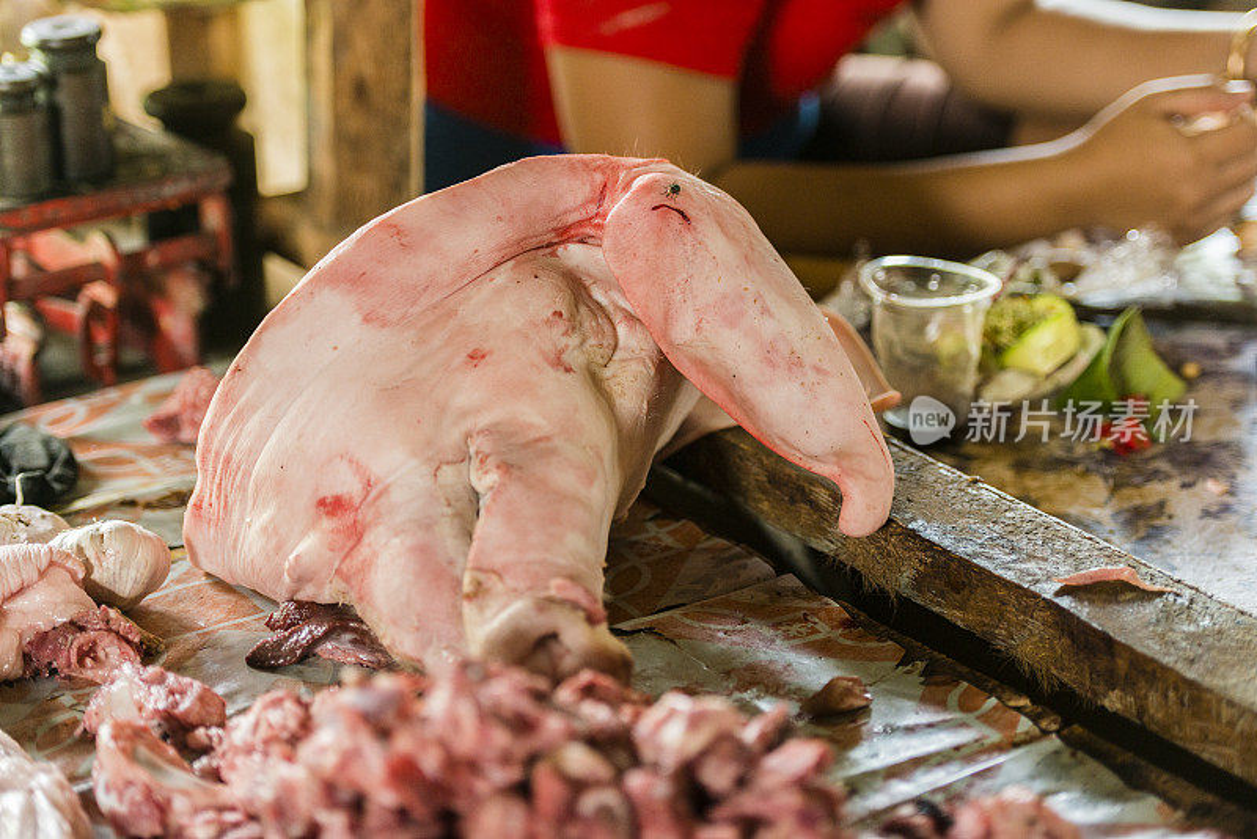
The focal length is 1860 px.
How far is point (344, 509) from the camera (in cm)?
89.9
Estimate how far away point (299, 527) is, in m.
0.912
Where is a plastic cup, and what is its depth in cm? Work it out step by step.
Pixel: (929, 330)
Opposite edges: (921, 256), (935, 420)
Size in pixels = sqrt((935 - 921)**2 + (420 - 256)**2) = 165 px
Real size ~ 10.0 cm
Distance = focal length * real size / size in pixels = 1860 * 10.0 / 165 = 112.7 cm
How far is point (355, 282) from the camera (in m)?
0.911
